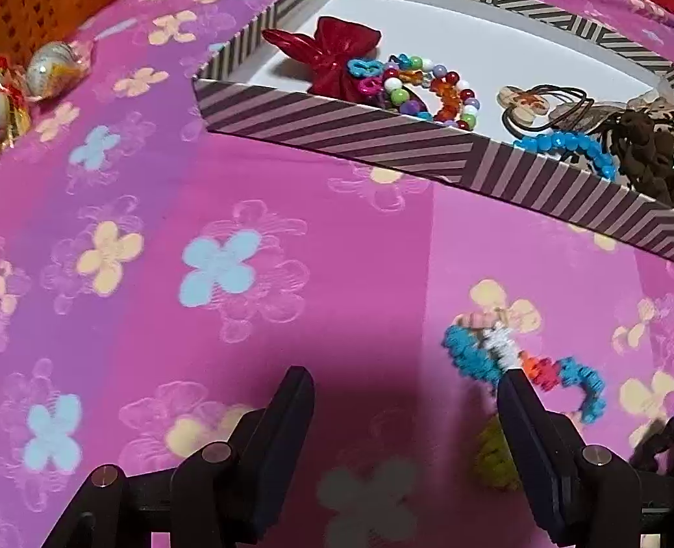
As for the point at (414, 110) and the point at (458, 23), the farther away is the point at (458, 23).
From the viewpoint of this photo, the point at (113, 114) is 231 mm away.
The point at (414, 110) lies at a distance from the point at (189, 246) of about 129 mm.
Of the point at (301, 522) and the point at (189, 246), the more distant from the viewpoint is the point at (189, 246).
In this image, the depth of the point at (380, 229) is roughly 180 mm.
